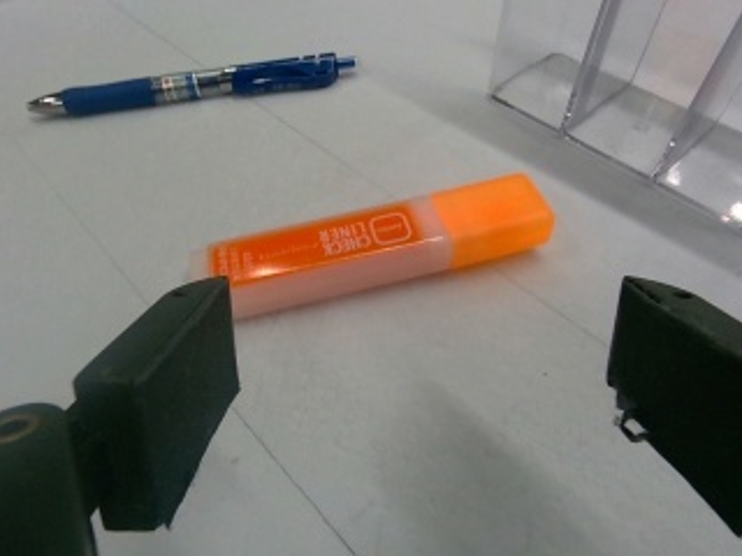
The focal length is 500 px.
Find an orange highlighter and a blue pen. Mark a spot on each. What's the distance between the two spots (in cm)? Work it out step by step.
Orange highlighter: at (379, 242), depth ~ 15.6 cm
Blue pen: at (191, 82), depth ~ 22.9 cm
Difference across the image ~ 11.6 cm
Depth difference = 22.9 - 15.6 = 7.3 cm
Total distance = sqrt(difference across the image**2 + depth difference**2) = sqrt(11.6**2 + 7.3**2) = 13.7 cm
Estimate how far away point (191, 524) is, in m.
0.124
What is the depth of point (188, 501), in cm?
12.7
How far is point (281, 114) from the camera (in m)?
0.228
